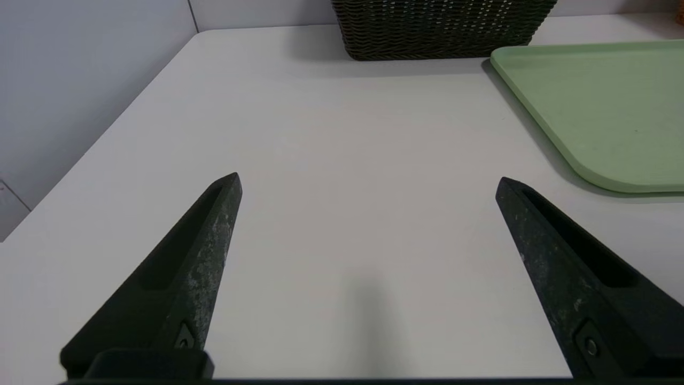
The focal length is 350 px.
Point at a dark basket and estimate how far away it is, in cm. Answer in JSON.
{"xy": [399, 28], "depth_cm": 40.8}
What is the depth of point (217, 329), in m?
0.186
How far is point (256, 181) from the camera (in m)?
0.278
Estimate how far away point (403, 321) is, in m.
0.185
